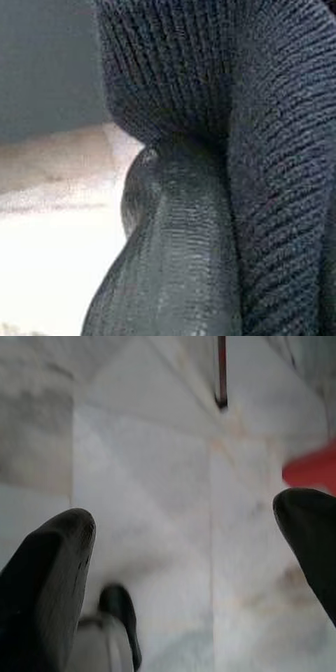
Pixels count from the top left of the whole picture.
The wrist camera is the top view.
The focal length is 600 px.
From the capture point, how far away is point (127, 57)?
0.268 feet

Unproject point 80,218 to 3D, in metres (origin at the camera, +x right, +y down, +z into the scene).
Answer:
(-0.160, 0.094, 1.131)

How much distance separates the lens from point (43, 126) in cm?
96.4

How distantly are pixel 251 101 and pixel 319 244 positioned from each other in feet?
0.062

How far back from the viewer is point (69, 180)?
1208 millimetres

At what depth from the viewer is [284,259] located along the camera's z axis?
0.061m

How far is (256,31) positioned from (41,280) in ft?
3.330

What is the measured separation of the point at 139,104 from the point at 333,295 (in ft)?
0.137

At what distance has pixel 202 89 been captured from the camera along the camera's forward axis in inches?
3.22

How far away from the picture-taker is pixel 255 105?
0.070 m

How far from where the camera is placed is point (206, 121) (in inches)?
3.39

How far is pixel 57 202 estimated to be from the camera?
1.168 m

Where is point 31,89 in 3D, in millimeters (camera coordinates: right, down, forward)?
(-206, -119, 915)

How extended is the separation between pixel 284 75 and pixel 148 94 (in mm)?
24

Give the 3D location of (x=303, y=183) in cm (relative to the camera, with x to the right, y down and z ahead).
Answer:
(1.4, 0.2, 6.3)

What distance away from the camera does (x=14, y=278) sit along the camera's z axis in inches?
41.29
